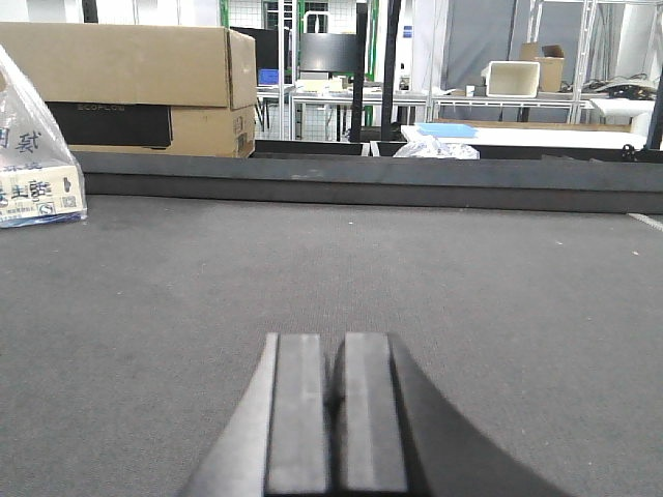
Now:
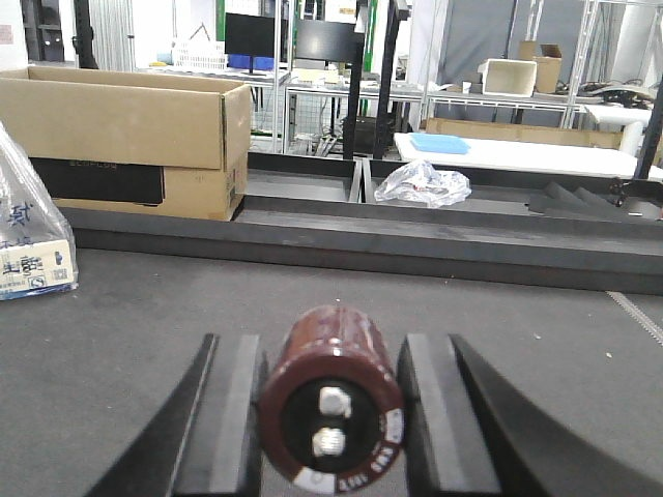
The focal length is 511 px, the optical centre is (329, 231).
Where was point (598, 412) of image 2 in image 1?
[629, 291]
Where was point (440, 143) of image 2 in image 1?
[448, 130]
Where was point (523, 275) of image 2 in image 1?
[540, 201]
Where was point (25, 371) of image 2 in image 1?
[33, 270]
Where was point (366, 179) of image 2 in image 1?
[374, 153]
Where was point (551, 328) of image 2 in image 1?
[573, 238]
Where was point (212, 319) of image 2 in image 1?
[223, 236]
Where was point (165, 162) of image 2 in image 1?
[171, 100]
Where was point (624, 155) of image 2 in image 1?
[633, 136]
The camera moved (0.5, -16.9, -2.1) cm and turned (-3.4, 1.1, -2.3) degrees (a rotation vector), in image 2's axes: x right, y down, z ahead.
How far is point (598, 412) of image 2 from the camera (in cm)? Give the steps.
Match in image 1: (629, 291)
Lens distortion: small
Corrected for the turn = (629, 291) rotated by (3.4, -1.1, 2.3) degrees = (612, 272)
Disparity in y = 272 - 412 = -140 px
Pixels from centre = 272 - 231 = 41 px
Depth = (focal length × move down - pixels from centre × move ahead) / disparity = (511 × (-16.9) - 41 × (-2.1)) / (-140) = (-8635.9 - (-86.1)) / (-140) = -8549.8 / (-140) = 61.1 cm
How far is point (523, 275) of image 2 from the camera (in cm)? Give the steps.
Match in image 1: (540, 201)
Lens distortion: small
Corrected for the turn = (540, 201) rotated by (3.4, -1.1, 2.3) degrees = (531, 179)
Disparity in y = 179 - 275 = -96 px
Pixels from centre = 179 - 231 = -52 px
Depth = (focal length × move down - pixels from centre × move ahead) / disparity = (511 × (-16.9) - (-52) × (-2.1)) / (-96) = (-8635.9 - 109.2) / (-96) = -8745.1 / (-96) = 91.1 cm
